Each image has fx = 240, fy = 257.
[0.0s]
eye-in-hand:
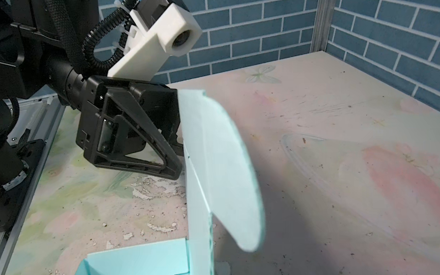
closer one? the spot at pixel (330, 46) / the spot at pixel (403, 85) spot at pixel (403, 85)
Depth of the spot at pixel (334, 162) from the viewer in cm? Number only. 37.7
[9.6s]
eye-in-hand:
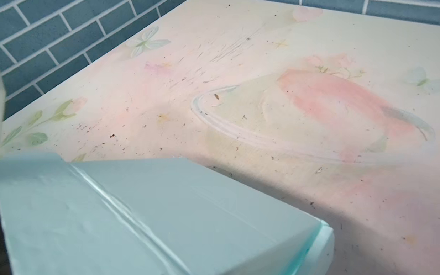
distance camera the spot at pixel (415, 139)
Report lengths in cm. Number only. 25.0
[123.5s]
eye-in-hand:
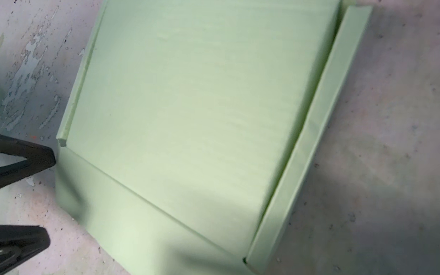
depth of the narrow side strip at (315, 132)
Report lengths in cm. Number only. 9.5
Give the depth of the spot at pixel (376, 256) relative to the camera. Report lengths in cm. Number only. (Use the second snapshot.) 18.7
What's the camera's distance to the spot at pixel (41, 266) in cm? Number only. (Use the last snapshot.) 20.2
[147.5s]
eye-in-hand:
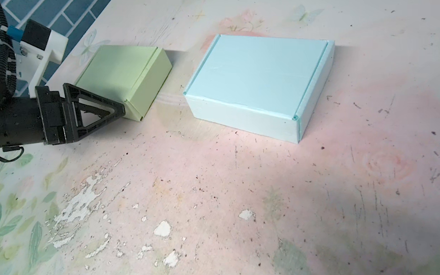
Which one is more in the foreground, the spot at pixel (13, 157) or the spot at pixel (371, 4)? spot at pixel (371, 4)
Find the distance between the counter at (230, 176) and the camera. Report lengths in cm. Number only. 28.4
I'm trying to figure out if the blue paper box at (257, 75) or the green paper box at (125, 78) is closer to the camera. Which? blue paper box
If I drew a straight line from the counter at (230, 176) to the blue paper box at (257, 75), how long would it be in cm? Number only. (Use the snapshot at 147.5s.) 11.6
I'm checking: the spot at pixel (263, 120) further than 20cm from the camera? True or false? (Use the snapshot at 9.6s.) True
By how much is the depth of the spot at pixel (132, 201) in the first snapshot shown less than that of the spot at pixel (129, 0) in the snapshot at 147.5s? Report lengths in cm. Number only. 28.7
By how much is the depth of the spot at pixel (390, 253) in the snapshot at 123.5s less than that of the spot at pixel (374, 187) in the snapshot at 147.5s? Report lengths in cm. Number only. 12.1
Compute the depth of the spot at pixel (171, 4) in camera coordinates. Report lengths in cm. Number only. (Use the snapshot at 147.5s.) 53.7
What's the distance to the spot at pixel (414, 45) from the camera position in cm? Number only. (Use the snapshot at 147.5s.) 29.5
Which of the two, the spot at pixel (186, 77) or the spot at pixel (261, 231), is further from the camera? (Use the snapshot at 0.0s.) spot at pixel (186, 77)
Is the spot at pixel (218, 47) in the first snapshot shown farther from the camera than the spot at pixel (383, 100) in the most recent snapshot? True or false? True
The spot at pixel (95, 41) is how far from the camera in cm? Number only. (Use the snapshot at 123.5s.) 16.4
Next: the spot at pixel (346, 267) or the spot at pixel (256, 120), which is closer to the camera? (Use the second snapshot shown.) spot at pixel (346, 267)
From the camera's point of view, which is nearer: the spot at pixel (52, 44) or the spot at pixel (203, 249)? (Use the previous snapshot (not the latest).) spot at pixel (203, 249)
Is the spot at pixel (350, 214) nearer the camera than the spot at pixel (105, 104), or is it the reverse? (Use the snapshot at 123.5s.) spot at pixel (350, 214)
